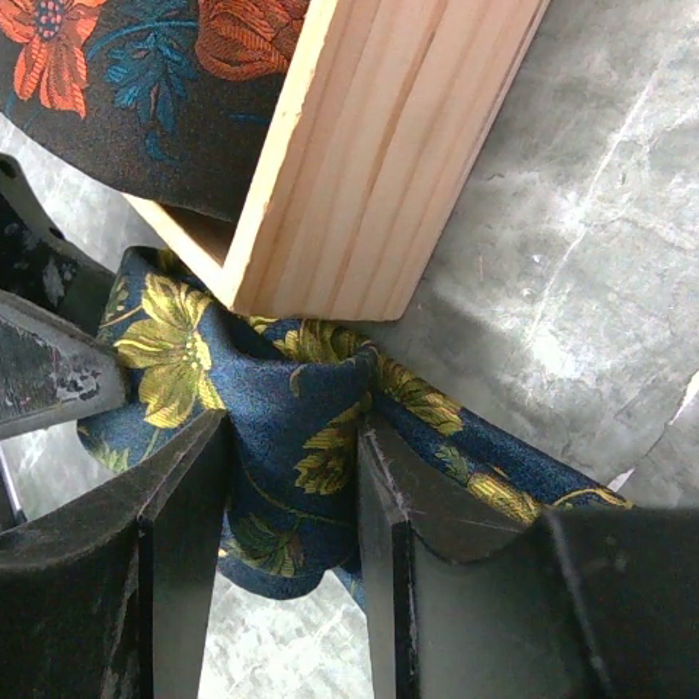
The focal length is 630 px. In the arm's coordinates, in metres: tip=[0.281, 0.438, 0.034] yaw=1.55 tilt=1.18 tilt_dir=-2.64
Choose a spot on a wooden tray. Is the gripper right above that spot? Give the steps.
Wooden tray: at (398, 80)
Going straight down, the gripper lands at: (359, 422)
Error right in the image ≈ 0.045 m
Error up in the image ≈ 0.064 m
Image right, in the arm's axes = (cos(yaw), sin(yaw)) = (cos(1.55), sin(1.55)) = (0.021, 1.000)
Image up, in the arm's axes = (-sin(yaw), cos(yaw)) = (-1.000, 0.021)
Move = error right * image right + error up * image up = 0.045 * (0.021, 1.000) + 0.064 * (-1.000, 0.021) = (-0.063, 0.046) m
New position = tip + move = (0.281, 0.438) + (-0.063, 0.046) = (0.218, 0.484) m
Distance to move = sqrt((-0.063)^2 + 0.046^2) = 0.078 m
Lined up (within 0.02 m)? 0.078 >= 0.02, so no
